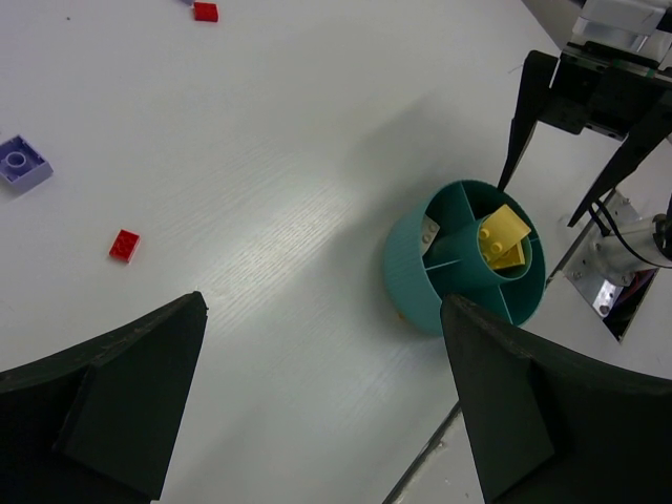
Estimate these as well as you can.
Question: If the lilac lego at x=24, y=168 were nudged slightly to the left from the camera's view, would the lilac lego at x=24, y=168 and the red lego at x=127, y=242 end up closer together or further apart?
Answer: Further apart

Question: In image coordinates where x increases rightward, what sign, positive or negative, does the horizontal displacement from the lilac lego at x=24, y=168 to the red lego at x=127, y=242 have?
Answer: Positive

